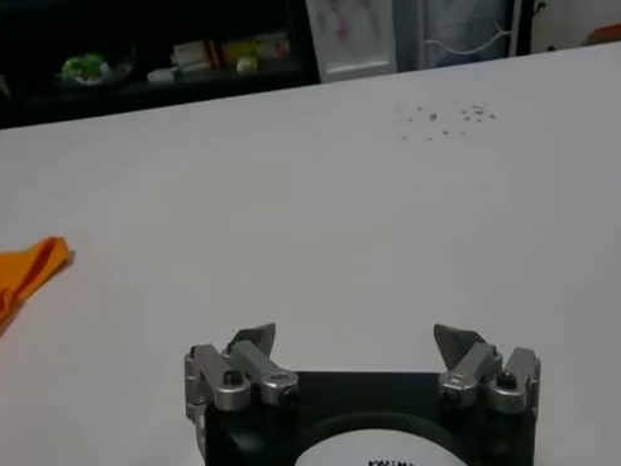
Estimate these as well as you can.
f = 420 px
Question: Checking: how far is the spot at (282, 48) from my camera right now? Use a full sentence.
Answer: Seen from the camera, the spot at (282, 48) lies at a depth of 1807 mm.

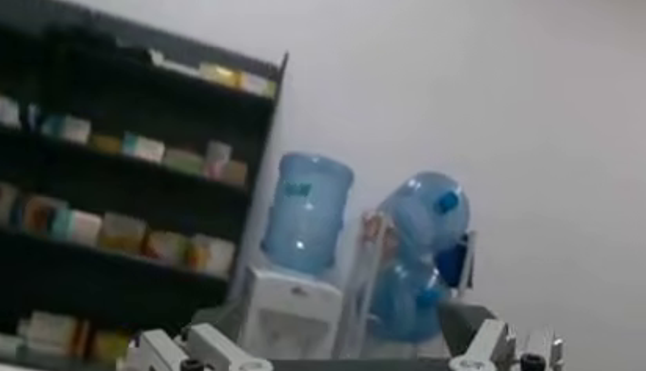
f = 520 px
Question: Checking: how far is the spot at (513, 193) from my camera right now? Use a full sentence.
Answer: Seen from the camera, the spot at (513, 193) lies at a depth of 2281 mm.

